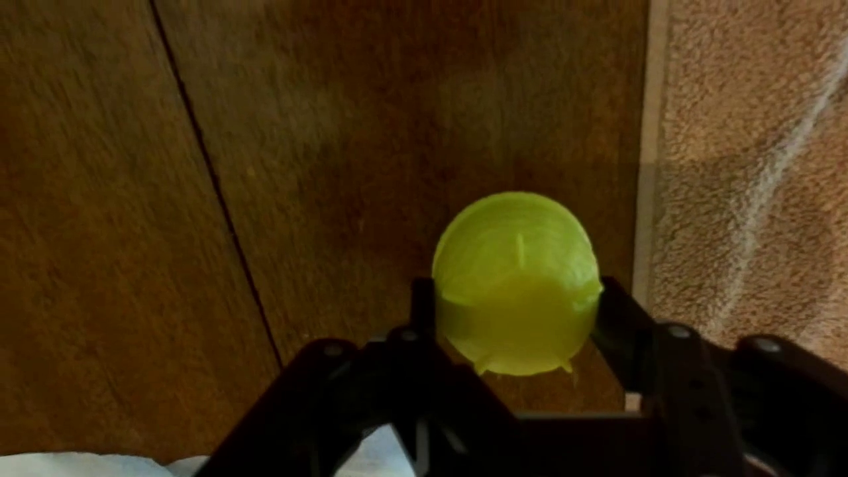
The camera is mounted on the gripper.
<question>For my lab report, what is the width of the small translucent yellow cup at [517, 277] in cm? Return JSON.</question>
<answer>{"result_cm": 4.9}</answer>
